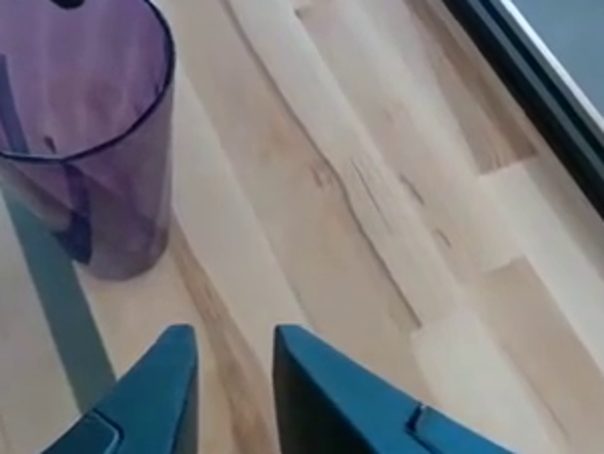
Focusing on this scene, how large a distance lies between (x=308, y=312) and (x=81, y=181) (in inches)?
6.61

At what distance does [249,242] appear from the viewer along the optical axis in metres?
0.383

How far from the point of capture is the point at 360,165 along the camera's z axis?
16.26 inches

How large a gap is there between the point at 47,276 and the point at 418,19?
29.9 cm

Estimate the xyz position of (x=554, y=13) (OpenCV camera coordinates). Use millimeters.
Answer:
(572, -493, 1648)

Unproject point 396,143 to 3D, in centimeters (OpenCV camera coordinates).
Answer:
(5.6, -5.1, 42.2)

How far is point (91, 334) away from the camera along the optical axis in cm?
34.8

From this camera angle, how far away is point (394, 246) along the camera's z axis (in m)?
0.392

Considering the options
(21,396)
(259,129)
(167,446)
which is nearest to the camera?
(167,446)

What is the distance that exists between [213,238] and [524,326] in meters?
0.178

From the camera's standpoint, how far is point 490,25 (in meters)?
0.448

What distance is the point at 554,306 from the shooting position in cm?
38.6

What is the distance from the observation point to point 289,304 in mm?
369

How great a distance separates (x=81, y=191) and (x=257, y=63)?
221 millimetres

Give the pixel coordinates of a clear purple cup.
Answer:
[65, 113]

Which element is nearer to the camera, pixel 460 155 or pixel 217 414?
pixel 217 414

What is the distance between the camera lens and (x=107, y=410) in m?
0.070

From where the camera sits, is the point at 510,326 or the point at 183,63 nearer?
the point at 510,326
